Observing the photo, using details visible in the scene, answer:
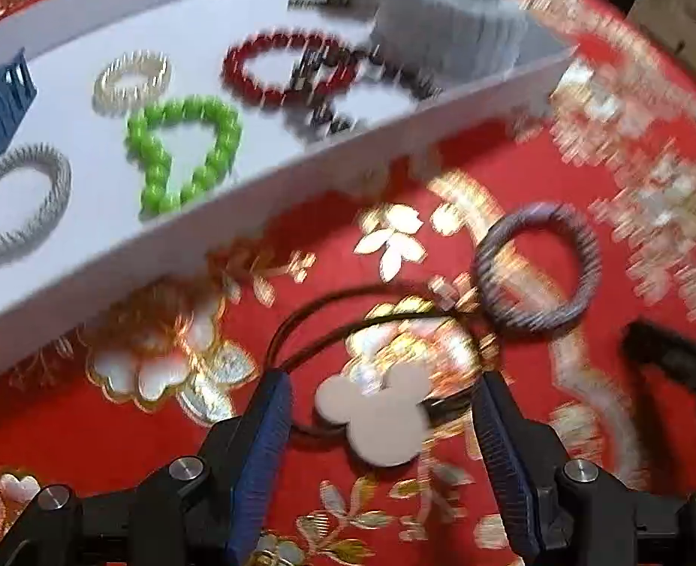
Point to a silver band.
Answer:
[17, 201]

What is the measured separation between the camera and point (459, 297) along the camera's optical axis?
16.7 centimetres

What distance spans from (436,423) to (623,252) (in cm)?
12.4

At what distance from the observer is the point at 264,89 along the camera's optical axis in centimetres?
19.9

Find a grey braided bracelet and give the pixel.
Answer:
[540,270]

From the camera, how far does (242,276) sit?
0.162 meters

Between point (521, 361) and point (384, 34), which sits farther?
point (384, 34)

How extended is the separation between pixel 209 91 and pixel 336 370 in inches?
5.85

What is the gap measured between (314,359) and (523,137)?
0.156 metres

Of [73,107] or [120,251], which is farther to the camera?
[73,107]

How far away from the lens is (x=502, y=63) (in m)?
0.218

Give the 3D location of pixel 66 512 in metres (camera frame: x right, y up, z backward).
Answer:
(-0.052, -0.041, -0.065)

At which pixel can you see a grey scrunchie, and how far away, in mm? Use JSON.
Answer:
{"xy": [447, 18], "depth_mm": 201}

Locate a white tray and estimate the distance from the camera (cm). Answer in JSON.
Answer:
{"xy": [100, 270], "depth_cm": 12.8}

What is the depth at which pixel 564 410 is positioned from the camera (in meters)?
0.148

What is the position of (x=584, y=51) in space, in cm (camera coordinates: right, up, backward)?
(17.5, 17.4, -28.4)

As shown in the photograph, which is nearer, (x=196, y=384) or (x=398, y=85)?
(x=196, y=384)

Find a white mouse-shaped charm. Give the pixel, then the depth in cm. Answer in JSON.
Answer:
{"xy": [375, 417], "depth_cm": 13.6}

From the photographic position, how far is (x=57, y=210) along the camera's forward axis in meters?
0.160

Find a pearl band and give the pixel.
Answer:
[131, 81]

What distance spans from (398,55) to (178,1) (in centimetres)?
15.6

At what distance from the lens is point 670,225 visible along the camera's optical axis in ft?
0.663

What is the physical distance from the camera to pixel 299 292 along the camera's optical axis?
0.529 ft
